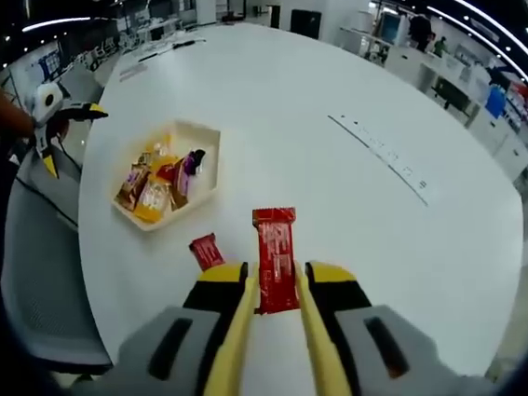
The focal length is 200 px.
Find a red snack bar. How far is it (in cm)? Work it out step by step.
Location: (276, 256)
Edges: (259, 261), (293, 259)
Size in the image = sqrt((293 - 259)^2 + (261 - 259)^2) = 34 px
Real size ≈ 2.4 cm
Depth = focal length * real size / size in the image = 200 * 2.4 / 34 = 14.1 cm
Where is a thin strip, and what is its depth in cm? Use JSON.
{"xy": [380, 148], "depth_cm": 36.7}
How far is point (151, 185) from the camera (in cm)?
25.2
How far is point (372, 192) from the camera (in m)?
0.298
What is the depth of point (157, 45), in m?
0.937
